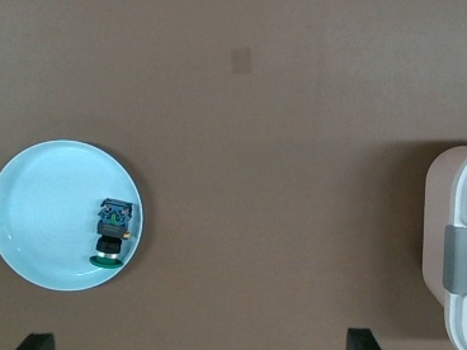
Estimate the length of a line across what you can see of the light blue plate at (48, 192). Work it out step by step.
Actual span ≈ 18.1 cm
Edges: (65, 141), (65, 289)
Span in pixels = 289 − 141 = 148 px
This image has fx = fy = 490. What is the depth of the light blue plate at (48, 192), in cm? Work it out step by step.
Depth = focal length × actual span / span in pixels = 490 × 18.1 / 148 = 59.9 cm
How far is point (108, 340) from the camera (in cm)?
62.3
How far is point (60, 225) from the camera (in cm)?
60.3
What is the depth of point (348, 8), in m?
0.585
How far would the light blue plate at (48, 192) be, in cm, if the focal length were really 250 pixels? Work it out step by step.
Depth = focal length × actual span / span in pixels = 250 × 18.1 / 148 = 30.6 cm
